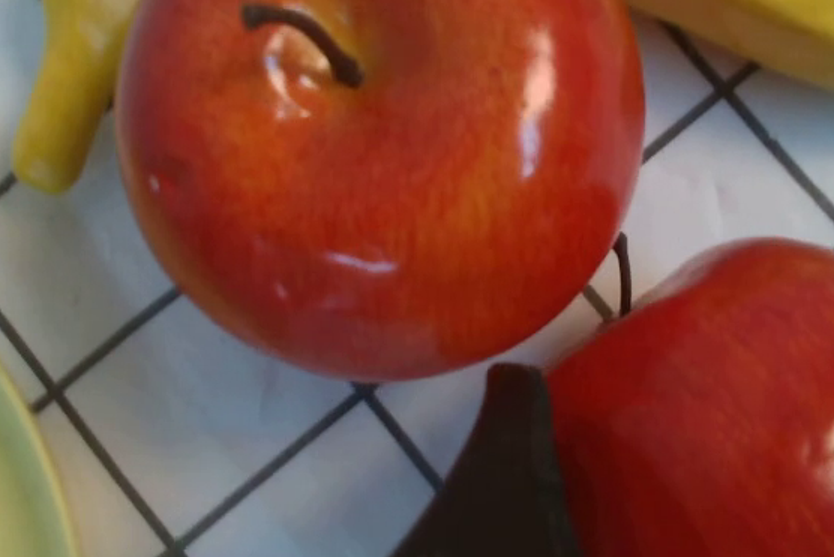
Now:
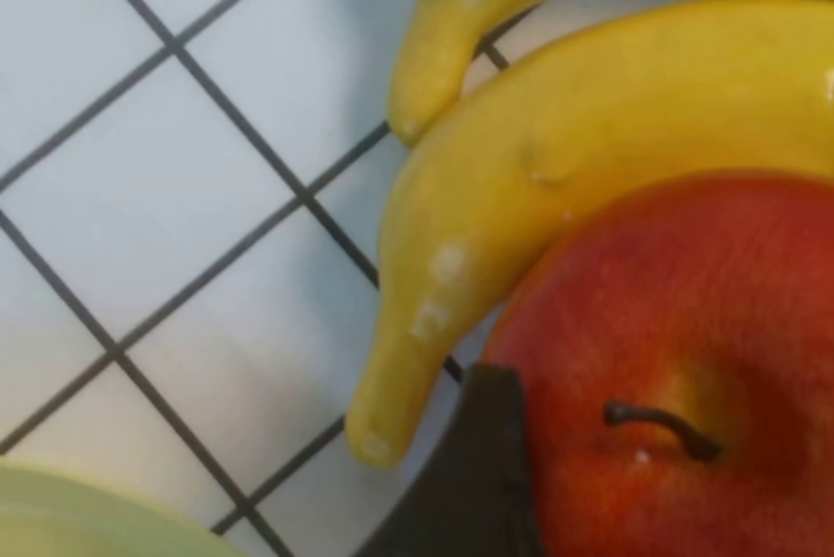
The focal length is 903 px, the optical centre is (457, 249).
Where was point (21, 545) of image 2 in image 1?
out of view
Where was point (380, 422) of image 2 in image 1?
[39, 142]
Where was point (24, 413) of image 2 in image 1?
out of view
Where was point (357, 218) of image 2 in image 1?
out of view
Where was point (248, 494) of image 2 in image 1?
out of view
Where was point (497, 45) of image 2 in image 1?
out of view
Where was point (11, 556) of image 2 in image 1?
out of view
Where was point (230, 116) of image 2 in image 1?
out of view
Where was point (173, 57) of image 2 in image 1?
out of view
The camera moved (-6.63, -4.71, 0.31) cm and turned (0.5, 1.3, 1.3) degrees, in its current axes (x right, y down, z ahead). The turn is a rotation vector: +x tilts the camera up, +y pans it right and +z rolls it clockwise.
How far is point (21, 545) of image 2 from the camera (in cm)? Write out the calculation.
Same point in image 1: out of view, so can't triangulate
Depth ≈ 17.7 cm
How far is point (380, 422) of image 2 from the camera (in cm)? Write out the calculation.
Same point in image 1: (39, 142)
Lens distortion: small
With the camera's turn undone = (39, 142) rotated by (-0.5, -1.3, -1.3) degrees = (12, 159)
Shift in x = 12 - 380 = -368 px
Pixels from centre = 12 - 457 = -445 px
Depth = (focal length * move right - pixels from centre * move ahead) / shift = (903 * (-6.63) - (-445) * 0.31) / (-368) = (-5986.89 - (-137.95)) / (-368) = -5848.94 / (-368) = 15.9 cm
